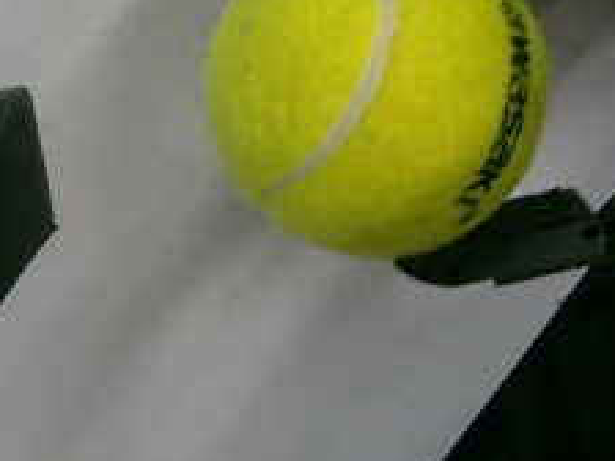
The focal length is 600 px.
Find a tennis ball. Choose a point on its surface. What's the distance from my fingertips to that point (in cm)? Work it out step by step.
Where the fingertips would meet: pixel (342, 119), depth: about 10.8 cm
Tennis ball: pixel (374, 75), depth: about 9.5 cm
Forward = object depth - fingertip depth = 9.5 - 10.8 = -1.3 cm
Right of the fingertips: about 0.5 cm
Down from the fingertips: about -0.7 cm
Total distance = sqrt(forward^2 + right^2 + down^2) = sqrt((-1.3)^2 + 0.5^2 + (-0.7)^2) = 1.6 cm
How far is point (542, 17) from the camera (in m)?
0.20
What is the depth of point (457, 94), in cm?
9.6
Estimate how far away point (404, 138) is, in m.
0.10
